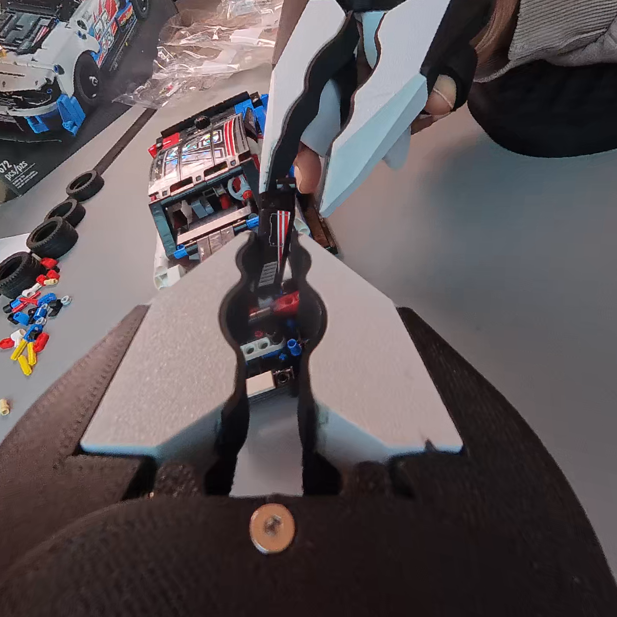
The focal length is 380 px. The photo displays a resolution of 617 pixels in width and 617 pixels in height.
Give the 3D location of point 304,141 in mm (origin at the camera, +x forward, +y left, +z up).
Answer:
(184, 3, 86)

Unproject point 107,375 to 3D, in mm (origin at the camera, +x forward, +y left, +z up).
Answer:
(75, 41, -13)

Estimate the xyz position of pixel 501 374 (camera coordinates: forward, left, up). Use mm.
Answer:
(179, -84, -27)

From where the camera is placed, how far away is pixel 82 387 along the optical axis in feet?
0.237

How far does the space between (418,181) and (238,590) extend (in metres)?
0.261

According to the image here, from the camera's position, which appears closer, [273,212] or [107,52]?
[273,212]

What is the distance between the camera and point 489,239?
219mm

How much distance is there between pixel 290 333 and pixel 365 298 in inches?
3.89

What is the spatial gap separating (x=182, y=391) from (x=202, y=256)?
14.8 cm

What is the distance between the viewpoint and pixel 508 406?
77mm

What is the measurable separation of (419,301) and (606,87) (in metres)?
0.176

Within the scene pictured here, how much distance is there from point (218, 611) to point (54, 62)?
2.088 ft

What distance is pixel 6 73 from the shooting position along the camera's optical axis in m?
0.413

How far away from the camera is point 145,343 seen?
8.2 cm

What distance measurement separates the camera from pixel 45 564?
0.047 meters

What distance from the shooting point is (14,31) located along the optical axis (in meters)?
0.401

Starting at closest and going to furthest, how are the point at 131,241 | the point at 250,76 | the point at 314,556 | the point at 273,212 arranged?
1. the point at 314,556
2. the point at 273,212
3. the point at 131,241
4. the point at 250,76

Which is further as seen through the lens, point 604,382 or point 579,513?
point 604,382

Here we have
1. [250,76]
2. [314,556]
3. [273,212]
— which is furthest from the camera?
[250,76]

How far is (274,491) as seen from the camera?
17.8 cm

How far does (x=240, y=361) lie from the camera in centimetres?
8.1

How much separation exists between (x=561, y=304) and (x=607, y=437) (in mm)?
60
